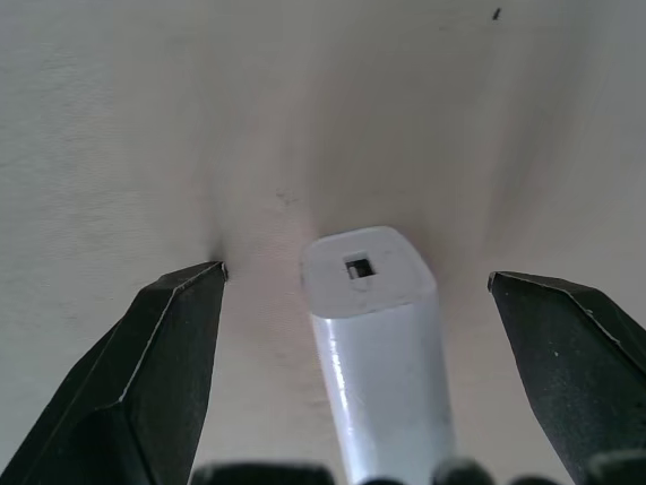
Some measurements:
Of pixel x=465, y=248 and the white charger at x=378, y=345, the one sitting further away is pixel x=465, y=248.
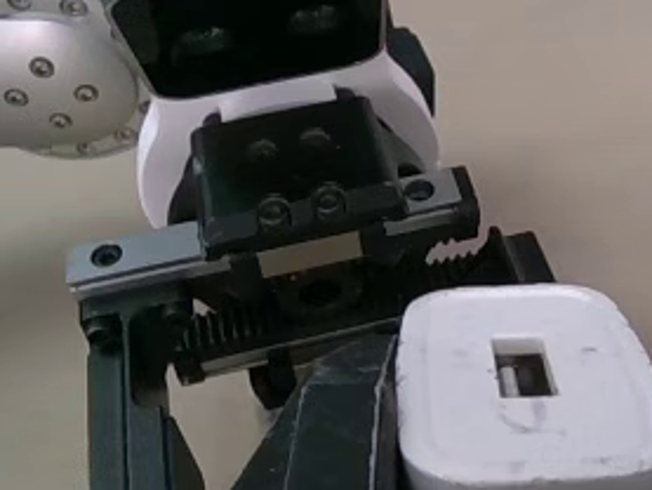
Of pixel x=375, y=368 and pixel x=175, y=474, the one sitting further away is pixel x=175, y=474.
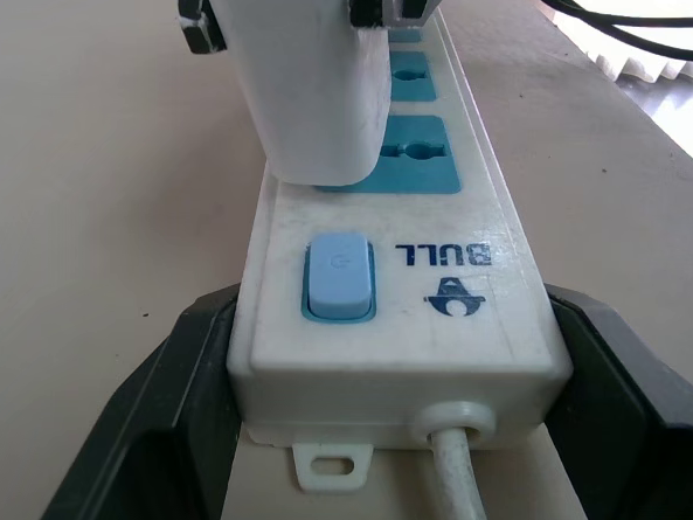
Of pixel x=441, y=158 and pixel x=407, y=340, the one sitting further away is pixel x=441, y=158.
